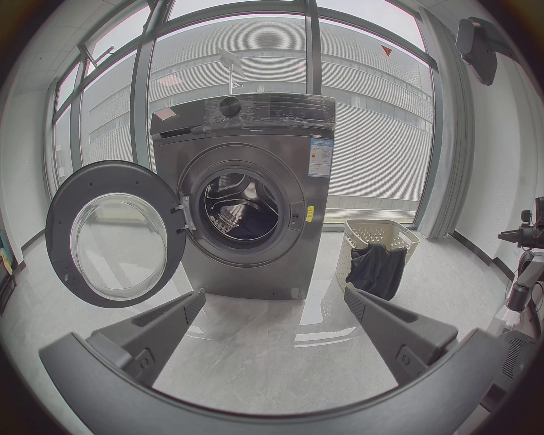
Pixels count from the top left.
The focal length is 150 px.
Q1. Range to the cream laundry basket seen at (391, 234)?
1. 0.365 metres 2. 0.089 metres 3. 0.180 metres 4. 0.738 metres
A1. 4

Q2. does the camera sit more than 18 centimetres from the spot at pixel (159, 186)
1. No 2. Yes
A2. 2

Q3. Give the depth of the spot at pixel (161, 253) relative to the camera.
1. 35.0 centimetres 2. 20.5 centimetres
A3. 1

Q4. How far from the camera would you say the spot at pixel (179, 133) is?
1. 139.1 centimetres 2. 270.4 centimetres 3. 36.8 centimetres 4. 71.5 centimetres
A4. 3

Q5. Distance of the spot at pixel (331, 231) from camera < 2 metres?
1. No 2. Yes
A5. 2

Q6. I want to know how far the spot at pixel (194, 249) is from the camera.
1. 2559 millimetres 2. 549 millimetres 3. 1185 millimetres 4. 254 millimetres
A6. 2

